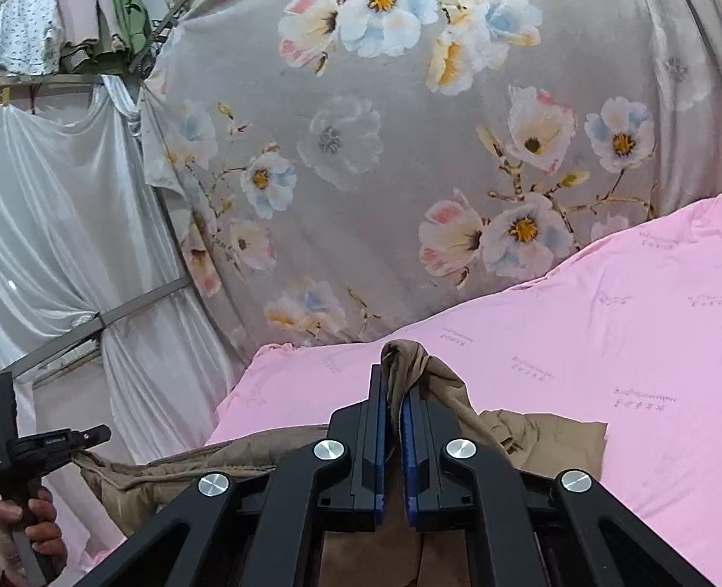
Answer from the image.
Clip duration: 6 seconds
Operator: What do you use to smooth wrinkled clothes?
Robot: An iron
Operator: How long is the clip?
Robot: 6 seconds
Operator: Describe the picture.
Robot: A black gripper pinches a brown garment in front of a pink sheet, with hanging fabrics behind and a hand holding a black tool at the left.
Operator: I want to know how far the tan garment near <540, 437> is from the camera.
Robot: 36.4 centimetres
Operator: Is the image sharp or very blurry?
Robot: Fairly sharp
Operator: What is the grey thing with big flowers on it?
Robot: A hanging floral fabric or curtain
